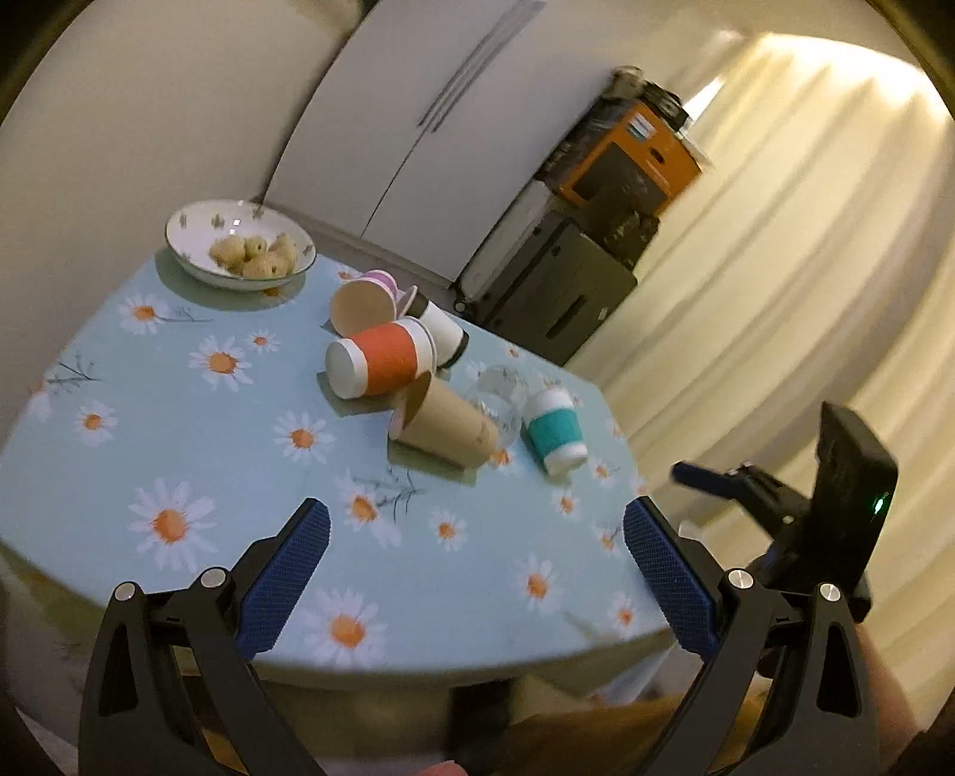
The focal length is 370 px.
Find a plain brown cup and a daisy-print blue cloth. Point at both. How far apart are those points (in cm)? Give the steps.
Plain brown cup: pixel (448, 427), depth ~ 32.3 cm
Daisy-print blue cloth: pixel (197, 460), depth ~ 20.5 cm
Difference in the image plane ~ 17.5 cm
Depth difference = 32.3 - 20.5 = 11.8 cm
Total distance = sqrt(difference in the image plane**2 + depth difference**2) = sqrt(17.5**2 + 11.8**2) = 21.1 cm
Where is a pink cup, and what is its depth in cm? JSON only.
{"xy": [364, 302], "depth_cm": 37.7}
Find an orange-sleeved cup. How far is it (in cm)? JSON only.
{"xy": [379, 365], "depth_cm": 32.2}
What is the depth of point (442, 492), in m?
0.334
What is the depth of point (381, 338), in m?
0.331
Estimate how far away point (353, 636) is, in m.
0.195
